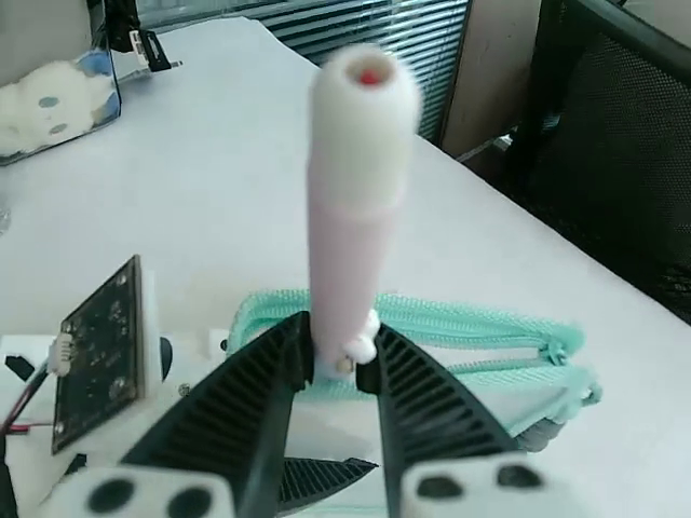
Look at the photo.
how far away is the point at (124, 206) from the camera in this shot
About 43.3 cm.
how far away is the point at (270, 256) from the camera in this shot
About 41.8 cm.
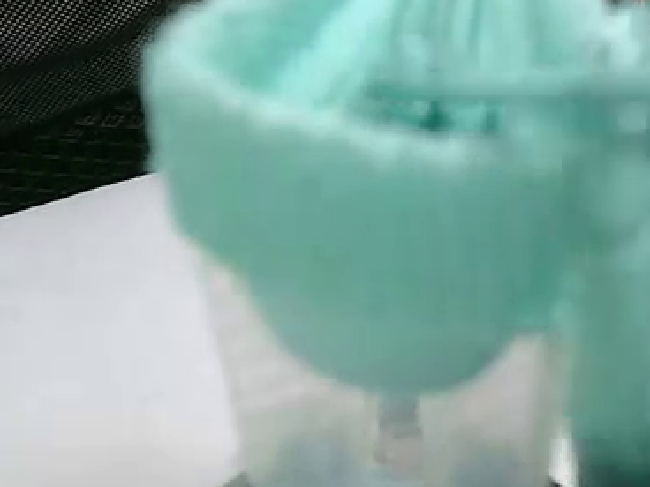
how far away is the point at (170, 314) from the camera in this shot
About 33.5 cm.
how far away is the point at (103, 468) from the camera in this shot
About 27.7 cm.
